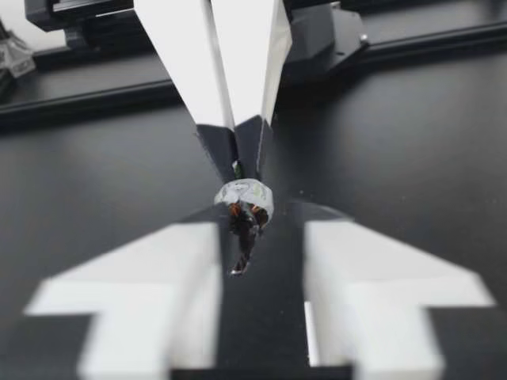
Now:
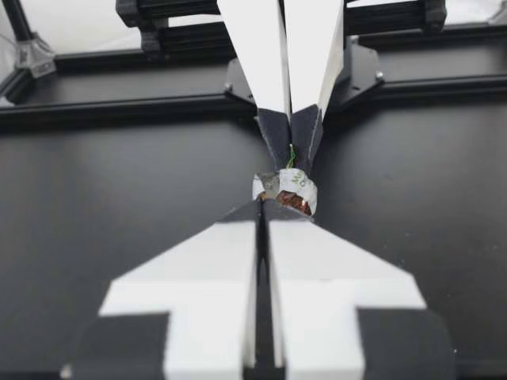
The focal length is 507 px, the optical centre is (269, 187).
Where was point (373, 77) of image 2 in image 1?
[357, 40]
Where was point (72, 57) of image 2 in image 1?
[51, 52]
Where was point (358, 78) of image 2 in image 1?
[342, 43]
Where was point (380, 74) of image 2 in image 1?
[364, 36]
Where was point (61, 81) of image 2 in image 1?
[42, 78]
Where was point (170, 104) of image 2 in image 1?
[153, 90]
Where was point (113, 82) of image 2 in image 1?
[95, 73]
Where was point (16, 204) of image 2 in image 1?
[5, 207]
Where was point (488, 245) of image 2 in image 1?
[487, 201]
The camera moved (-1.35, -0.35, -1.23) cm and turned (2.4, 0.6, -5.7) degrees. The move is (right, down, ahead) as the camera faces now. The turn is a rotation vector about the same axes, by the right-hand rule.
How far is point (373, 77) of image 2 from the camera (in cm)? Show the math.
Same point in image 1: (357, 40)
Lens distortion: small
Corrected for the turn = (357, 40) rotated by (-2.4, -0.6, 5.7) degrees = (364, 72)
Shift in x = 364 - 373 = -9 px, too small to triangulate
Depth by eye ≈ 62.1 cm
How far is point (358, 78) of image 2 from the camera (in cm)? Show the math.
Same point in image 1: (342, 43)
Lens distortion: small
Corrected for the turn = (342, 43) rotated by (-2.4, -0.6, 5.7) degrees = (349, 73)
Shift in x = 349 - 358 = -9 px, too small to triangulate
Depth by eye ≈ 62.3 cm
